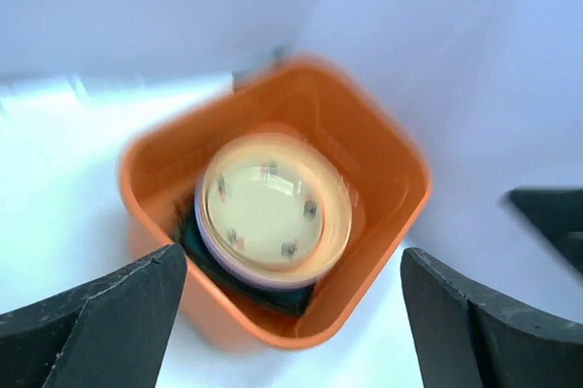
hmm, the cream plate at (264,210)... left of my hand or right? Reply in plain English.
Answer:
Left, as far as I can tell.
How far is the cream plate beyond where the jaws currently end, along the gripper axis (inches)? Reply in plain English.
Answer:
It's 9.6 in.
